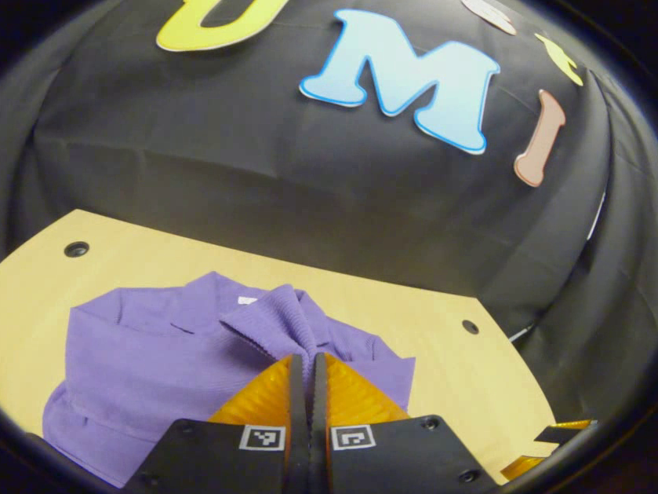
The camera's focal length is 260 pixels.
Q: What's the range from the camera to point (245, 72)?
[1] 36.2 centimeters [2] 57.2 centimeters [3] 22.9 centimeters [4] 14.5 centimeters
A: 1
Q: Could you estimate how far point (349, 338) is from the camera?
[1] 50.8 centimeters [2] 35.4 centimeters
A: 2
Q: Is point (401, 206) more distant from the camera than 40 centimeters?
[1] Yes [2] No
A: 1
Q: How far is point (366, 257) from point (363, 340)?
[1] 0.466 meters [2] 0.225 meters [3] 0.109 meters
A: 2
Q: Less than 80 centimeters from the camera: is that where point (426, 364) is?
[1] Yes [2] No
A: 1
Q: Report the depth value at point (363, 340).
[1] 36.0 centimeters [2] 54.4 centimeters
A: 1
